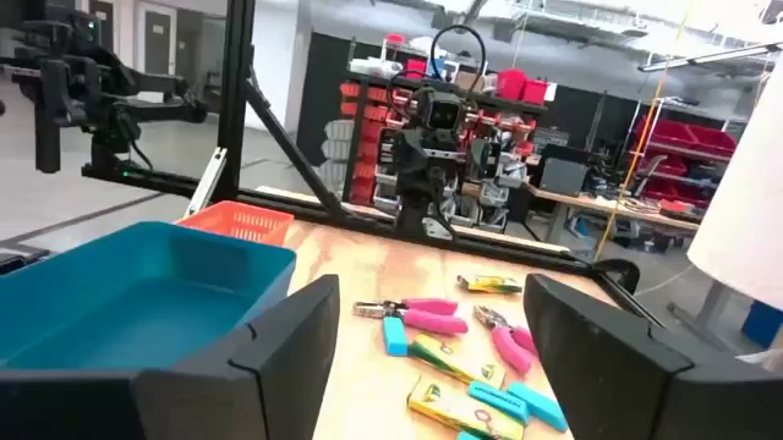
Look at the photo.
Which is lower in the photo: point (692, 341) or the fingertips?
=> point (692, 341)
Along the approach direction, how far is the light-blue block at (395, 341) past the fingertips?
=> 25.2 cm
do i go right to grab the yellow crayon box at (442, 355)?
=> yes
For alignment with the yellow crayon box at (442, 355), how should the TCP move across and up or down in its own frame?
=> right 3.9 cm, then down 21.4 cm
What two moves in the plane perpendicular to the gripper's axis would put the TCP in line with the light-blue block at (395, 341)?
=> left 0.9 cm, then down 21.0 cm
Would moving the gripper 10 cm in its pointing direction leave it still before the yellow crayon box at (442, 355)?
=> yes
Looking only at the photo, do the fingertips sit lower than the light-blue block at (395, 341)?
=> no
